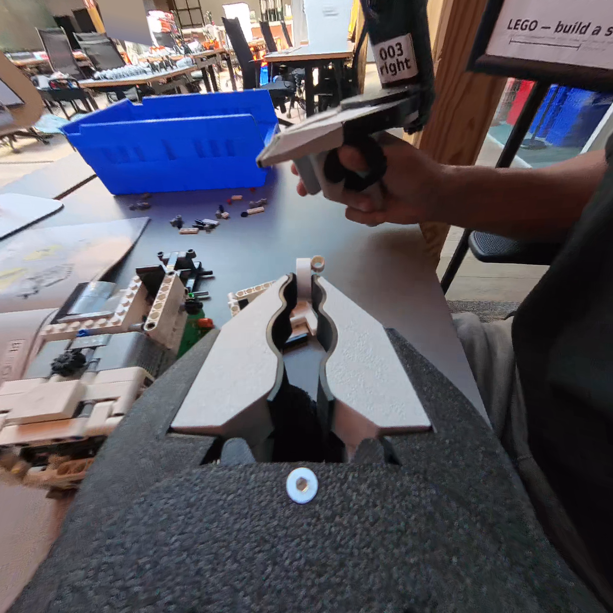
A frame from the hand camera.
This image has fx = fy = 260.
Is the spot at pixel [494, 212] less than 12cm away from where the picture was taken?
no
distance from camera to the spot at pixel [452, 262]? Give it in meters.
about 0.726m
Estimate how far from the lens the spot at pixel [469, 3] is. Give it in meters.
about 0.502m
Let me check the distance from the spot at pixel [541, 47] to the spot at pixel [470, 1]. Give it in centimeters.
about 21.5cm
